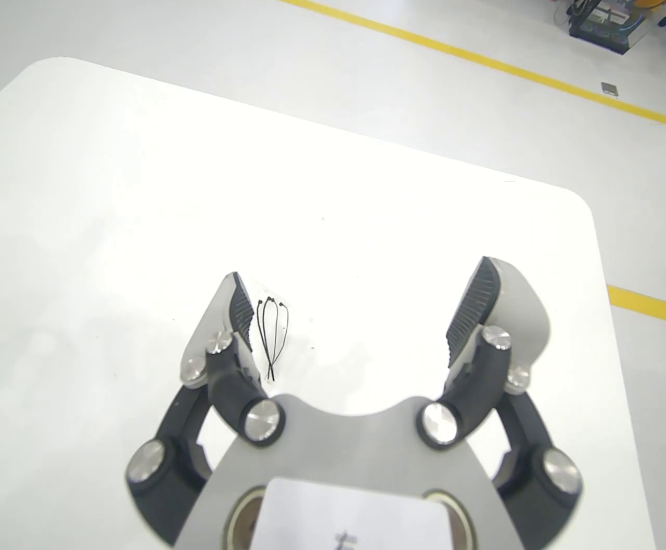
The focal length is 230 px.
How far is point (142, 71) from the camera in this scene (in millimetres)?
1246

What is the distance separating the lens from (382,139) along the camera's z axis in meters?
1.276

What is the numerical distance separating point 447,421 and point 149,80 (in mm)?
608

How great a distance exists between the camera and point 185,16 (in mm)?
1420

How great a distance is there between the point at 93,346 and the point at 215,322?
308 mm

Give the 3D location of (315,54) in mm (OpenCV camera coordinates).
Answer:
(-232, -1254, 1441)

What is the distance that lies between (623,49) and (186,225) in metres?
3.232

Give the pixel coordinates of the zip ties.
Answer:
(271, 336)

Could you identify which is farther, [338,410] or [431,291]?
[431,291]

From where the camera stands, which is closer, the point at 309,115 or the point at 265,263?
the point at 265,263

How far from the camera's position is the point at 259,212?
13.63 inches

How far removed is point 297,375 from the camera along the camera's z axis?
28.3 cm

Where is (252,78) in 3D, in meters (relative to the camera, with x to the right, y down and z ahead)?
(-0.571, -1.014, 1.321)

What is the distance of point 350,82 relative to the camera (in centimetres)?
139.9

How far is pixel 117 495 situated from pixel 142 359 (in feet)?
0.412

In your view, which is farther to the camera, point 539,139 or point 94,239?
point 539,139

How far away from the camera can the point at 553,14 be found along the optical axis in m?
1.923

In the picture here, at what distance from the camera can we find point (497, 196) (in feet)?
1.359
